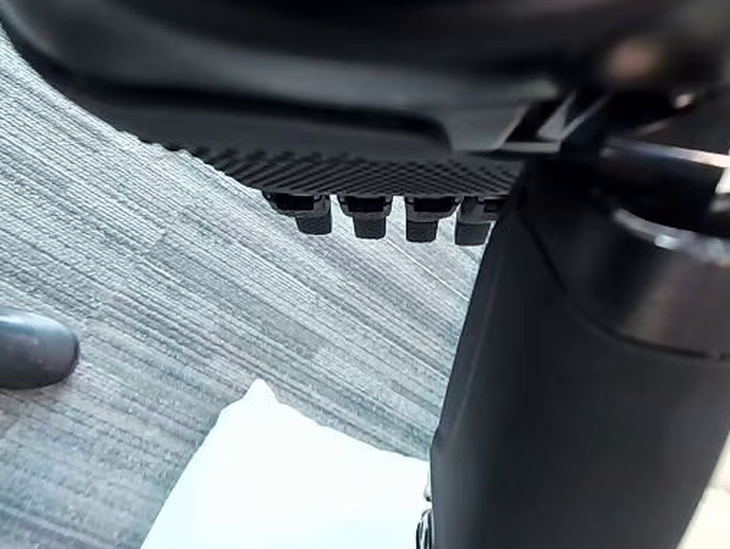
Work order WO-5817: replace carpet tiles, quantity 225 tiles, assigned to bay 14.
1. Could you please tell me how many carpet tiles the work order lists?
225 tiles
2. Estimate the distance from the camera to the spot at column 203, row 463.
It's 0.386m away.
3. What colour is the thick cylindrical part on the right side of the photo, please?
The cylindrical part is black.
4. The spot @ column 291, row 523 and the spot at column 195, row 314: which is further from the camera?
the spot at column 195, row 314
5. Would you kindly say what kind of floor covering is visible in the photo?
Carpet with a streaked pattern
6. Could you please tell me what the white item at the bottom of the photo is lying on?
The striped carpet
